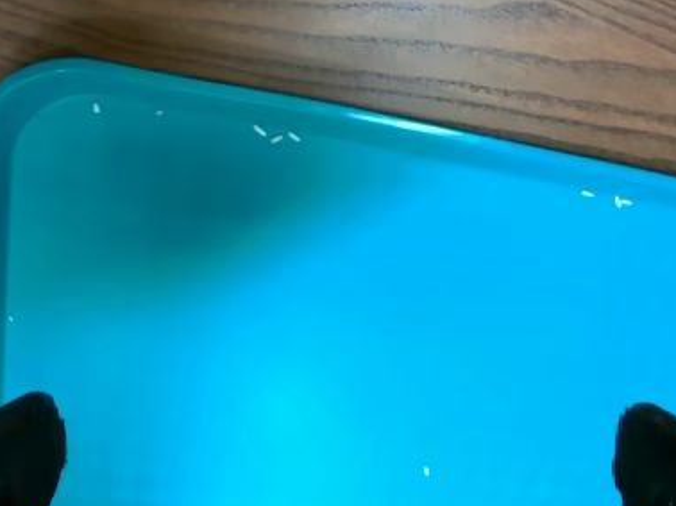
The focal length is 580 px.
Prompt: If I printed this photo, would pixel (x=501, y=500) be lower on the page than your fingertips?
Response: yes

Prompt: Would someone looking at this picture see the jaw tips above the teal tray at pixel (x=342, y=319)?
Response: no

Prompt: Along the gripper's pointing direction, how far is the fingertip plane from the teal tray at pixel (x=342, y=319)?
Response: roughly 6.0 inches

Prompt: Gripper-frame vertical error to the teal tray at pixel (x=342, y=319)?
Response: 3.5 inches down

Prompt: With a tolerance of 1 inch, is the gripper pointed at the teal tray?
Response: no

